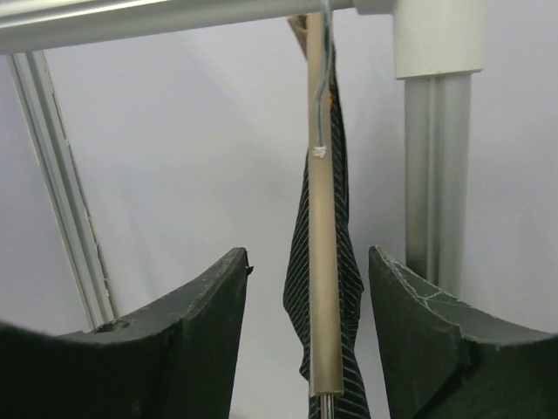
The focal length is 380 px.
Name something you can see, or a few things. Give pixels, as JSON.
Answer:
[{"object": "pinstriped underwear", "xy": [344, 271]}]

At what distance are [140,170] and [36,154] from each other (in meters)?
0.17

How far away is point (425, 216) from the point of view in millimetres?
110

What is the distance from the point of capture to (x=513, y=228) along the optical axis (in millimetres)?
285

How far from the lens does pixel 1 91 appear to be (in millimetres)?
528

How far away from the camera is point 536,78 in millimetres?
248

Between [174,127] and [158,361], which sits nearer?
[158,361]

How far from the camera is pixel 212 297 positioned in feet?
0.32

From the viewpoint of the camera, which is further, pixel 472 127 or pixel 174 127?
pixel 174 127

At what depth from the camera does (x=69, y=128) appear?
0.57 meters

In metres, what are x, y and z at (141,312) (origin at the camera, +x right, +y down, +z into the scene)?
(-0.030, 0.023, 0.087)

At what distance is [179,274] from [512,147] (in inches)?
17.47

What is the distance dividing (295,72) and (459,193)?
278 mm

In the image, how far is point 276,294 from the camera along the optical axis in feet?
1.48

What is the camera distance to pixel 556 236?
10.60 inches

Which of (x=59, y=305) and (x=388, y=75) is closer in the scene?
(x=388, y=75)

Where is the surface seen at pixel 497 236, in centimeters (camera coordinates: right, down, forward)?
(17.9, 2.3, 29.4)

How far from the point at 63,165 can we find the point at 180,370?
0.59m
